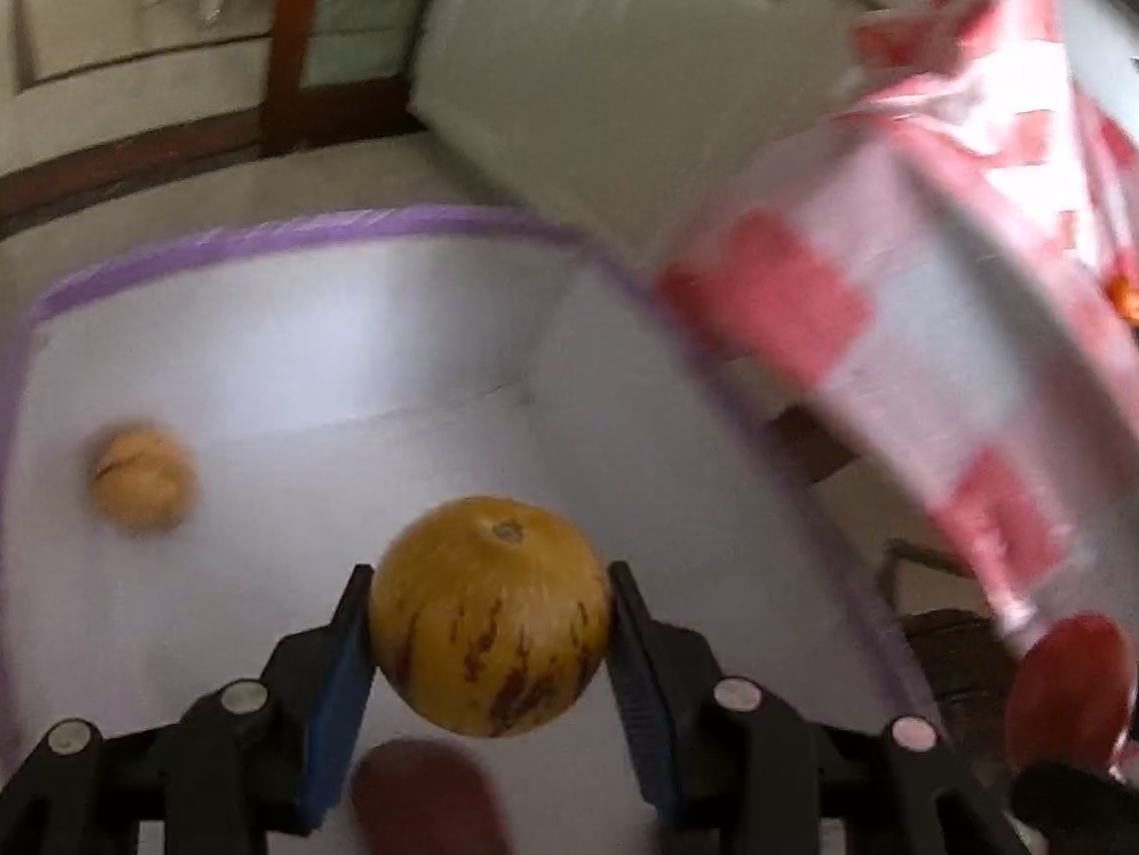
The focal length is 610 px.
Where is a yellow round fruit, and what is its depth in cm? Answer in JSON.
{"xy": [141, 487], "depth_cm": 21.6}
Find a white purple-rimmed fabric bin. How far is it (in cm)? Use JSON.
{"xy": [356, 371], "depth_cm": 28.8}
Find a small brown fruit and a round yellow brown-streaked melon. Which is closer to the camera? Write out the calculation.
Small brown fruit: at (427, 813), depth: about 17.0 cm
Round yellow brown-streaked melon: at (488, 599), depth: about 9.0 cm
Compare the depths: 9.0 < 17.0
Closer to the camera: round yellow brown-streaked melon
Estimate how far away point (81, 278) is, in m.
0.17
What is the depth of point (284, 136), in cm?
126.1
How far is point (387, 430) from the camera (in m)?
0.31
